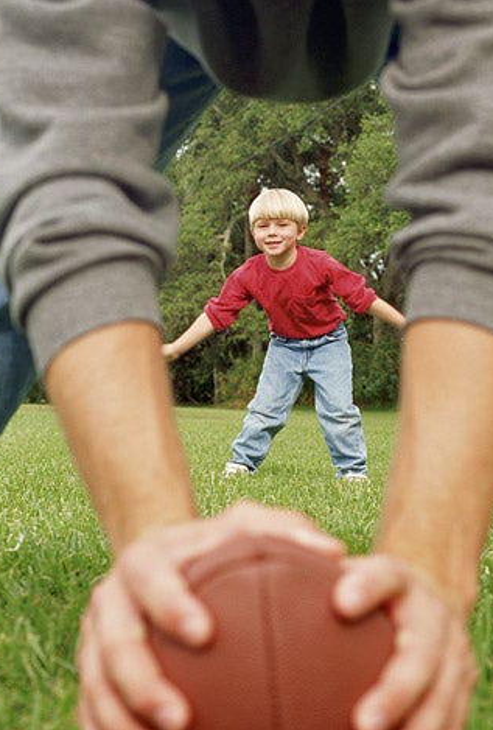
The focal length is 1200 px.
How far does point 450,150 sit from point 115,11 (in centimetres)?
55

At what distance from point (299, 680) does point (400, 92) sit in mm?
887

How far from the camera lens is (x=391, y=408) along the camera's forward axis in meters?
38.2

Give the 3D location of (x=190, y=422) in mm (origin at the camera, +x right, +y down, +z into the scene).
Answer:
(-1034, 1062, 22333)

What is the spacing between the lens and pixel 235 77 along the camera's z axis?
231cm

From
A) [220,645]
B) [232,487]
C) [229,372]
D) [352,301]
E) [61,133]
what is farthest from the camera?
[229,372]

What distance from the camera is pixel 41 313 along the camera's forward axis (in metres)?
1.64

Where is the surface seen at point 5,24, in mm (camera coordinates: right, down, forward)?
(-365, -515, 1808)

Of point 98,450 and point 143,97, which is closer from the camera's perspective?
point 98,450

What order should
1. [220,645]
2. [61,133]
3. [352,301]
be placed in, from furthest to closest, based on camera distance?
[352,301] → [61,133] → [220,645]

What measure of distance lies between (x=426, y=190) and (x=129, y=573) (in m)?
0.69

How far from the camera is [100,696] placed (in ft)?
4.30

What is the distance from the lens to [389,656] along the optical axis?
132cm

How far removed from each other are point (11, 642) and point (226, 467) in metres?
6.73

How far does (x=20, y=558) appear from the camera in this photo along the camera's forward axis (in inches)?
139

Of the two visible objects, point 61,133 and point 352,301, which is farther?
point 352,301

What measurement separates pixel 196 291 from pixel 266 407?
108ft

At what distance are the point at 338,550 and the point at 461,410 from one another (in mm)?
246

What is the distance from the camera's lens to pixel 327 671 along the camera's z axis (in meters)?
1.32

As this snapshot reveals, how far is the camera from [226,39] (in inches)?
85.7

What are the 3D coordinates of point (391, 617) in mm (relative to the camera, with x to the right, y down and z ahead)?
(160, 279, 1340)

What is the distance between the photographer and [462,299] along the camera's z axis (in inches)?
61.9

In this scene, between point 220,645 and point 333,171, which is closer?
point 220,645
